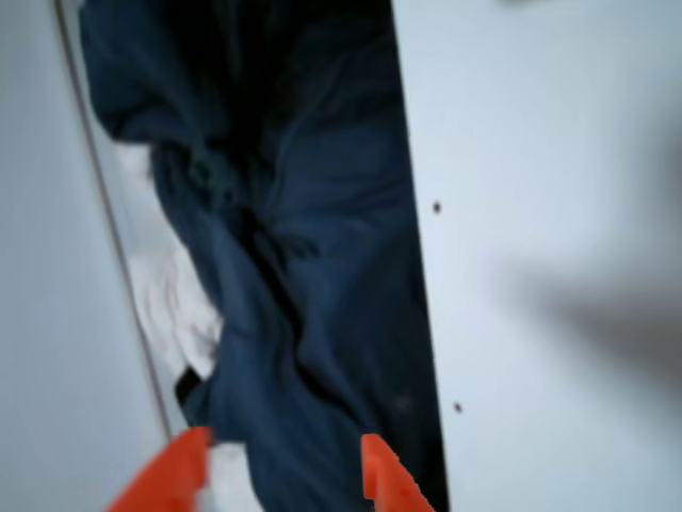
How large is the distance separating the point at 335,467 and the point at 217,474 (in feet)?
2.21

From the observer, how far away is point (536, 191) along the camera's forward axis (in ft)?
0.69

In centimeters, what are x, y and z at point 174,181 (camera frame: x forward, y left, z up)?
(74.3, 32.9, 15.9)

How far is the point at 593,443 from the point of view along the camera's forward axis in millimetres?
216

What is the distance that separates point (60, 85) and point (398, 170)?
915 millimetres

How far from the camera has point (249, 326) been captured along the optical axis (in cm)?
56.0

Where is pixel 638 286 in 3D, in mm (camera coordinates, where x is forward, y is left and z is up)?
(181, -147, -12)

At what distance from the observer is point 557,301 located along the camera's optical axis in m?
0.21

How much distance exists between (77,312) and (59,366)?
0.466 ft

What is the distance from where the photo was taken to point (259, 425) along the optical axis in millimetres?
577

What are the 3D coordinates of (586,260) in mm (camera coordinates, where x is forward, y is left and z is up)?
(198, -132, 0)

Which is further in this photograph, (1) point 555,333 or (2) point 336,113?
(2) point 336,113

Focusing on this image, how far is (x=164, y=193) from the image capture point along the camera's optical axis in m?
0.77

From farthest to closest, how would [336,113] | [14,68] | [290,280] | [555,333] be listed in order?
[14,68] → [290,280] → [336,113] → [555,333]

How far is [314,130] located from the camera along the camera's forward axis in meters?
0.36

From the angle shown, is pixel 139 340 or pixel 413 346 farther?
pixel 139 340

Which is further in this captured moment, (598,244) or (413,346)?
(413,346)

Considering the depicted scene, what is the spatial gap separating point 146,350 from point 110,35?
0.82 meters

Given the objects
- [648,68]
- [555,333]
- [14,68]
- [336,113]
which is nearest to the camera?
[648,68]

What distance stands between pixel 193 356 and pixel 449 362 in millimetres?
846

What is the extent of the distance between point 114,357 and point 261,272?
69.2cm

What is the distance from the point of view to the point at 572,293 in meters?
0.21

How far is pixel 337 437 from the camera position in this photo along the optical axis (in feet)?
1.57
